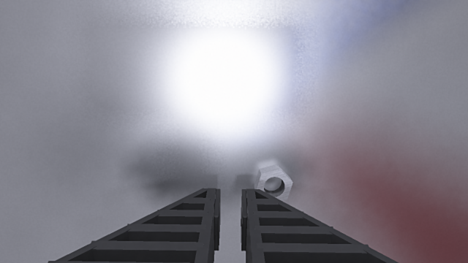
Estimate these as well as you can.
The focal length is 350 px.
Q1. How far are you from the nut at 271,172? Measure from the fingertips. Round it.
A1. 2 centimeters

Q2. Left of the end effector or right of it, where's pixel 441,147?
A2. Right

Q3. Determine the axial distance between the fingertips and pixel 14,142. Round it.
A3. 2 centimeters

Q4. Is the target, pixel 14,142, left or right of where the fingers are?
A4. Left

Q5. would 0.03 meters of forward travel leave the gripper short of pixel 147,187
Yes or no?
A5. No

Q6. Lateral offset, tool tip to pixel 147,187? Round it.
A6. 3 centimeters to the left

